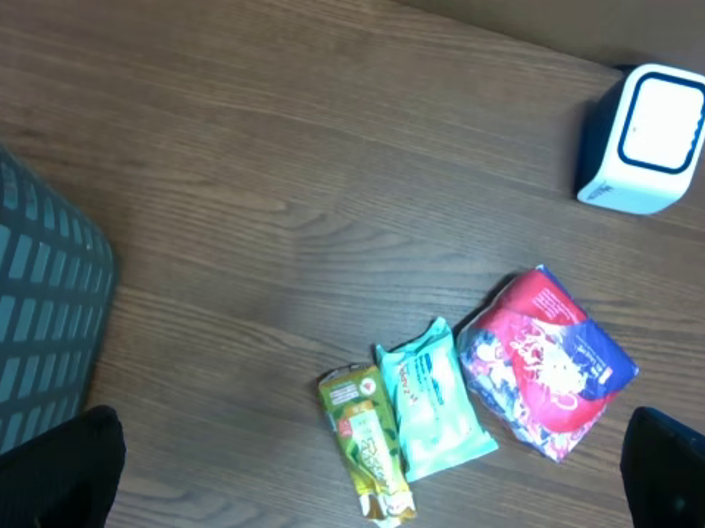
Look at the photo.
To aim directly at the crinkled teal packet near (445,439), the end effector must shift, in its own camera frame, down.
To bring the tool in line with the crinkled teal packet near (445,439), nudge it right.
Horizontally, the grey slotted plastic basket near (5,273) is offset from the gripper to the left.
